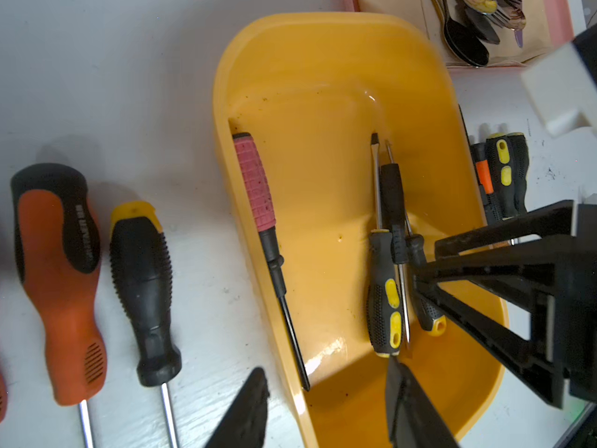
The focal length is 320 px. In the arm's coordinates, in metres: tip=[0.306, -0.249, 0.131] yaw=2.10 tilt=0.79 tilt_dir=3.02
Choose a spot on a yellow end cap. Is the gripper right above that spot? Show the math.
Yellow end cap: pixel (134, 209)
Where the gripper would land: (266, 335)
Error right in the picture ≈ -0.053 m
Error up in the picture ≈ 0.053 m
Picture right, in the arm's axes = (cos(yaw), sin(yaw)) = (cos(2.10), sin(2.10)) = (-0.505, 0.863)
Picture up, in the arm's axes = (-sin(yaw), cos(yaw)) = (-0.863, -0.505)
Move = error right × picture right + error up × picture up = -0.053 × (-0.505, 0.863) + 0.053 × (-0.863, -0.505) = (-0.019, -0.073) m
Target = tip + move = (0.306, -0.249) + (-0.019, -0.073) = (0.287, -0.322) m
Distance to move = √((-0.019)² + (-0.073)²) = 0.075 m
Lined up (within 0.02 m)? 0.075 ≥ 0.02, so no
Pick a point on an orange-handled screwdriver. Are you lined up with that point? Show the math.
Orange-handled screwdriver: pixel (56, 233)
Where the gripper would land: (266, 335)
Error right in the picture ≈ -0.081 m
Error up in the picture ≈ 0.042 m
Picture right, in the arm's axes = (cos(yaw), sin(yaw)) = (cos(2.10), sin(2.10)) = (-0.505, 0.863)
Picture up, in the arm's axes = (-sin(yaw), cos(yaw)) = (-0.863, -0.505)
Move = error right × picture right + error up × picture up = -0.081 × (-0.505, 0.863) + 0.042 × (-0.863, -0.505) = (0.005, -0.091) m
Target = tip + move = (0.306, -0.249) + (0.005, -0.091) = (0.311, -0.340) m
Distance to move = √(0.005² + (-0.091)²) = 0.091 m
Lined up (within 0.02 m)? 0.091 ≥ 0.02, so no
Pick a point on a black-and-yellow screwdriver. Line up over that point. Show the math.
Black-and-yellow screwdriver: pixel (384, 301)
Where the gripper would land: (266, 335)
Error right in the picture ≈ 0.100 m
Error up in the picture ≈ -0.001 m
Picture right, in the arm's axes = (cos(yaw), sin(yaw)) = (cos(2.10), sin(2.10)) = (-0.505, 0.863)
Picture up, in the arm's axes = (-sin(yaw), cos(yaw)) = (-0.863, -0.505)
Move = error right × picture right + error up × picture up = 0.100 × (-0.505, 0.863) + (-0.001) × (-0.863, -0.505) = (-0.050, 0.087) m
Target = tip + move = (0.306, -0.249) + (-0.050, 0.087) = (0.256, -0.162) m
Distance to move = √((-0.050)² + 0.087²) = 0.100 m
Lined up before moving (within 0.02 m)? 0.100 ≥ 0.02, so no
